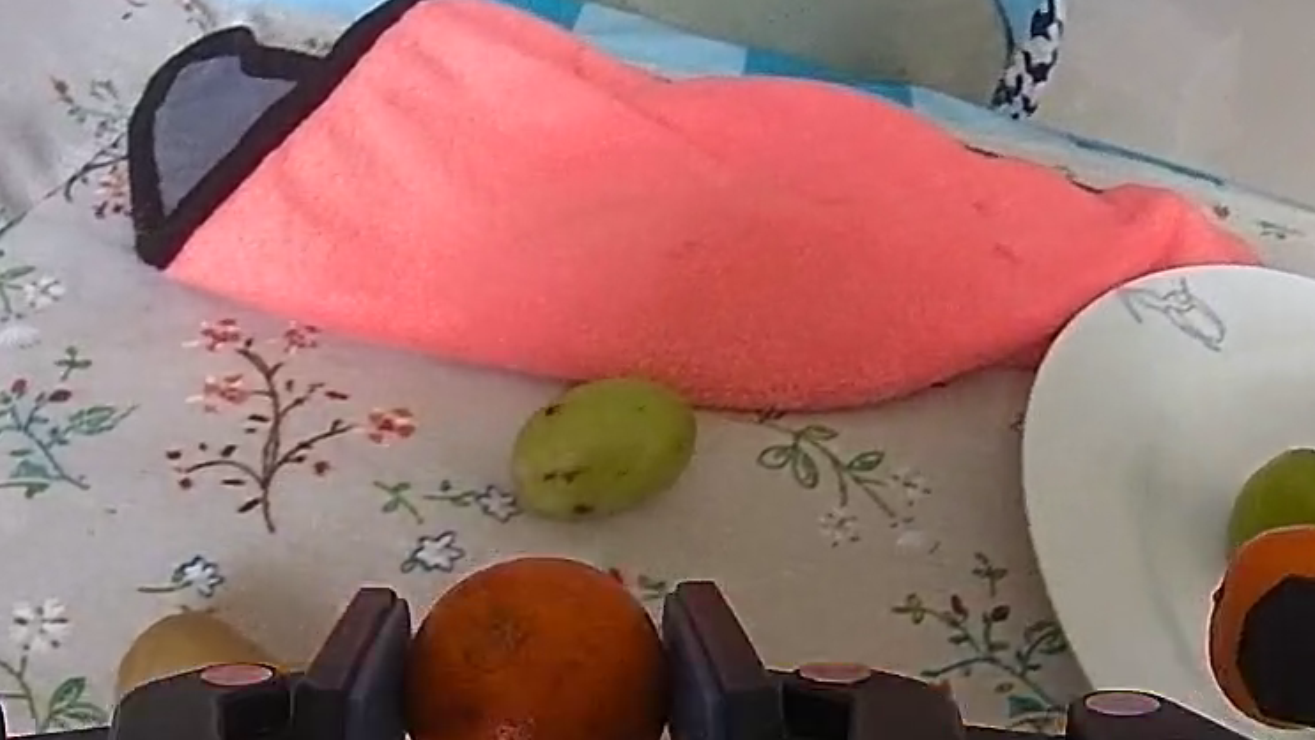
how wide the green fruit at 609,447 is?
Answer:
2.6 cm
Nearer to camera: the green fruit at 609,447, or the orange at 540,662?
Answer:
the orange
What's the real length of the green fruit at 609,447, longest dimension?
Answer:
3.7 cm
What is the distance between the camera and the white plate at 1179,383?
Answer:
30.3 cm
